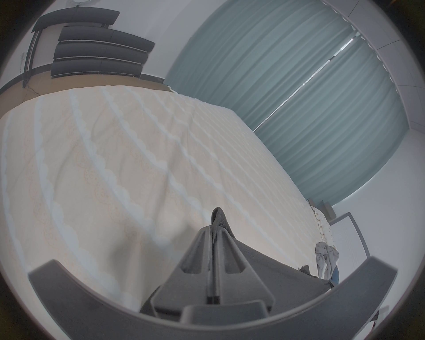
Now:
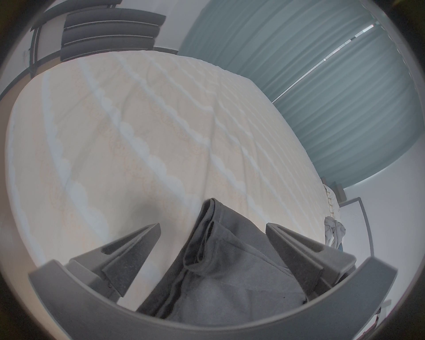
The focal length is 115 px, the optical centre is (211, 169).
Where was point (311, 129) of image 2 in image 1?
[294, 153]
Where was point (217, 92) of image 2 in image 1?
[183, 135]
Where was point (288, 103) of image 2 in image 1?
[269, 130]
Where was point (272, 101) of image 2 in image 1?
[253, 130]
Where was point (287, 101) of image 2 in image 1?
[268, 128]
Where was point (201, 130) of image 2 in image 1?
[145, 202]
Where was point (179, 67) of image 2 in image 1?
[141, 106]
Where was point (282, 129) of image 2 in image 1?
[264, 161]
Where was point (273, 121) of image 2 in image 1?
[253, 154]
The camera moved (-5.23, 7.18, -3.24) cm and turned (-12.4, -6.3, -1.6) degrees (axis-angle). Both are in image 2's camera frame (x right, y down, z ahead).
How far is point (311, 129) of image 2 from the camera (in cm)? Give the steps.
Same point in image 1: (294, 153)
Lens distortion: too large to triangulate
Estimated depth ~ 110.1 cm
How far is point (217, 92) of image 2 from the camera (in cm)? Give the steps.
Same point in image 1: (183, 135)
Lens distortion: too large to triangulate
Estimated depth ~ 28.2 cm
